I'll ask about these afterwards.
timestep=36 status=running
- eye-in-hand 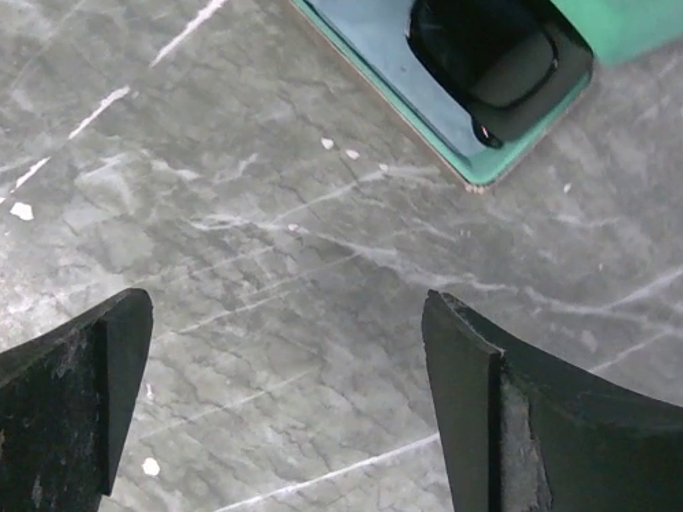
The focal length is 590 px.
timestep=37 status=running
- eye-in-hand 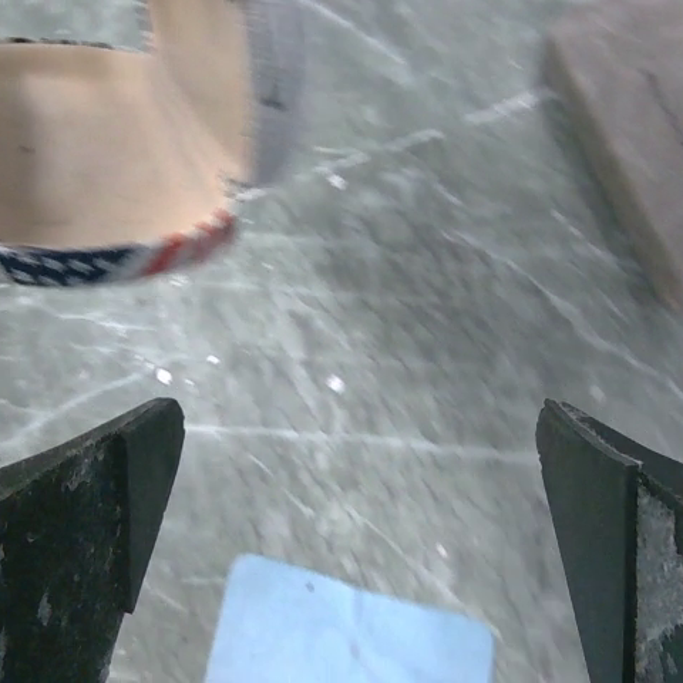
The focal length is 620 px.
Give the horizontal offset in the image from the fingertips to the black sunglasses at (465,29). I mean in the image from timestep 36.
Approximately 2.4 inches right.
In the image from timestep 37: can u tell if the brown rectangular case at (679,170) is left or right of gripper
The brown rectangular case at (679,170)? right.
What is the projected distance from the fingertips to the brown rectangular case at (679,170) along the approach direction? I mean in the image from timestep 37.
6.4 inches in the pointing direction.
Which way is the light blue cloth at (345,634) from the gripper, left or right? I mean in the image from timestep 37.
Confirmed: left.
